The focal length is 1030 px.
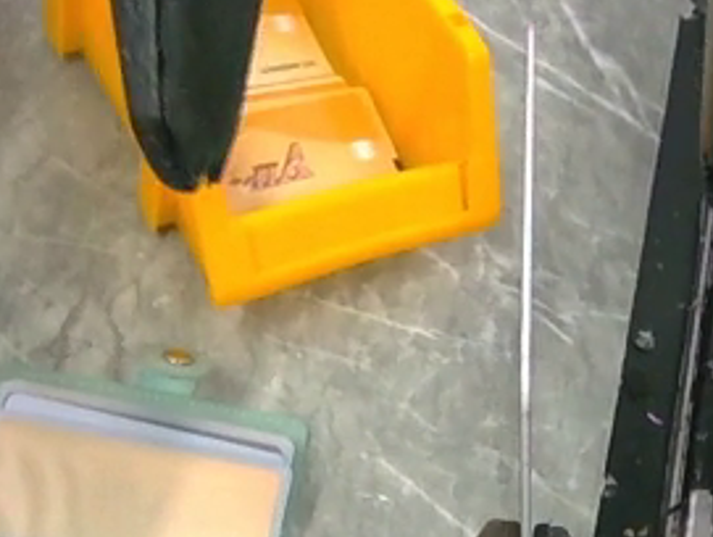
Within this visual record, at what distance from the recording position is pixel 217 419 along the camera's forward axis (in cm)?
36.4

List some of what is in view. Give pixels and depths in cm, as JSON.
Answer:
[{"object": "tan card", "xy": [122, 522], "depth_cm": 31.9}]

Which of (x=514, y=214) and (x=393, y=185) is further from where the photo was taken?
(x=514, y=214)

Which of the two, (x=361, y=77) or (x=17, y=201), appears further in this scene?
(x=361, y=77)

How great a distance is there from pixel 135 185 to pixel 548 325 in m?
0.170

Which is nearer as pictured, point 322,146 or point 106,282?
point 106,282

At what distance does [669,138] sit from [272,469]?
0.286 meters

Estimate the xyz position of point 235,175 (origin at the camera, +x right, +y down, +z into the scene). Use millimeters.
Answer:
(-44, -34, 409)

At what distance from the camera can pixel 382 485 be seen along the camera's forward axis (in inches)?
14.39

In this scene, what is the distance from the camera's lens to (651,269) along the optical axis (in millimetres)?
458

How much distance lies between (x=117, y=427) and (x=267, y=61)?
0.186 m

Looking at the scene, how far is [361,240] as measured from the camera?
1.262 ft

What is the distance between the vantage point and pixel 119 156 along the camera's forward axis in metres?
0.427

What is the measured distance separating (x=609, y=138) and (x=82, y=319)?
0.259m

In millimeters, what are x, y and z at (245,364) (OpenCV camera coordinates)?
(-39, 35, 384)

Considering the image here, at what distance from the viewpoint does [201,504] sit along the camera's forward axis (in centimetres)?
32.6

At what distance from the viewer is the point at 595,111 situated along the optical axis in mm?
508

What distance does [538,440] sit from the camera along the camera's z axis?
39.0 centimetres
